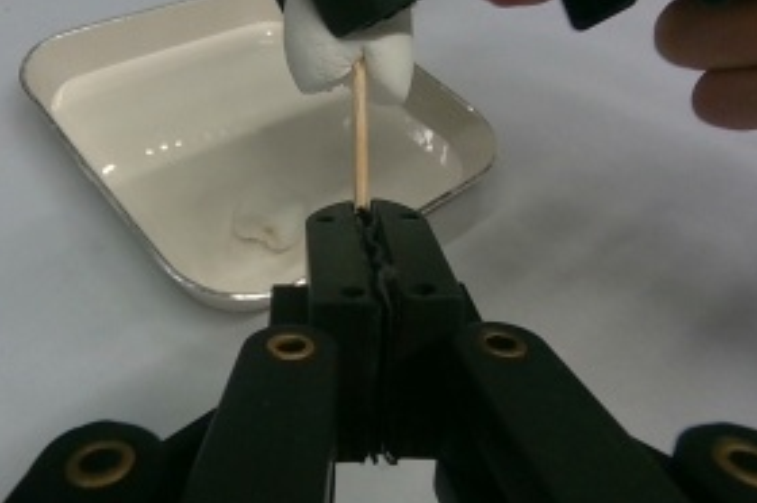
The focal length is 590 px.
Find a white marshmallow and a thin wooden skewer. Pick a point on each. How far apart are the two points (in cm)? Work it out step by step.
White marshmallow: at (323, 55), depth: about 12.8 cm
Thin wooden skewer: at (358, 63), depth: about 13.1 cm
Offset across the image: about 0.8 cm
Depth offset = 13.1 - 12.8 = 0.3 cm
Total distance = sqrt(offset across the image^2 + depth offset^2) = sqrt(0.8^2 + 0.3^2) = 0.9 cm
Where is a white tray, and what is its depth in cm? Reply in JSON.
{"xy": [185, 117], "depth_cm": 24.4}
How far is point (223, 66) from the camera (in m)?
0.270
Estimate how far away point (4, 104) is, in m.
0.234
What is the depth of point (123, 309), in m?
0.185
